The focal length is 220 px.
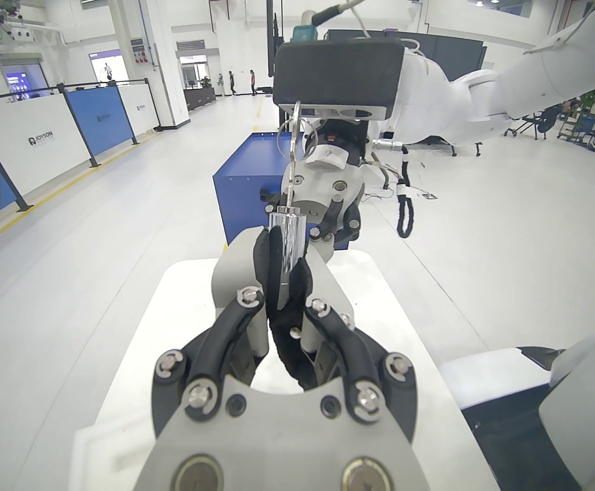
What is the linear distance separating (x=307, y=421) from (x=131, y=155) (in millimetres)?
4847

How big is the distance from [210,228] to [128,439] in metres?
1.73

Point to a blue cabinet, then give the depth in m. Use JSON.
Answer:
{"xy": [246, 195], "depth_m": 0.646}

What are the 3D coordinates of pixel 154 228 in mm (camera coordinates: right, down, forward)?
(-1154, -183, 1938)

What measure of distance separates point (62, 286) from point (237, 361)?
2.03 metres

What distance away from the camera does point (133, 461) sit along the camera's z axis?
0.922ft

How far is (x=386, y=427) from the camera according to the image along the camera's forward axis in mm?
53

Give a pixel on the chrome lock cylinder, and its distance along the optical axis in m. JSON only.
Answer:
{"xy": [289, 232], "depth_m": 0.113}

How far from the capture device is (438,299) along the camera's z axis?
1.32 metres

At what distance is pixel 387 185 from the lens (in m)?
2.56

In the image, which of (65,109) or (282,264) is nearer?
(282,264)

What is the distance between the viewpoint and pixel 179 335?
471 millimetres

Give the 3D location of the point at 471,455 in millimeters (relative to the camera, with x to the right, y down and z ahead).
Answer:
(274, 302, 289)

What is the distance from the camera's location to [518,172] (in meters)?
2.93

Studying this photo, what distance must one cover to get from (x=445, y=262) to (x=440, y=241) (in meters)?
0.27

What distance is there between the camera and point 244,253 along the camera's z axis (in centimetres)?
10.3

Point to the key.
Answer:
(293,153)

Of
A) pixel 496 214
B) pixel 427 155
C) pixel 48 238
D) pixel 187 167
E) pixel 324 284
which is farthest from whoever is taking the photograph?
pixel 427 155

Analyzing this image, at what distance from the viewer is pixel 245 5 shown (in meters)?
4.73

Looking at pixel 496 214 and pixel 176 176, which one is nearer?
pixel 496 214
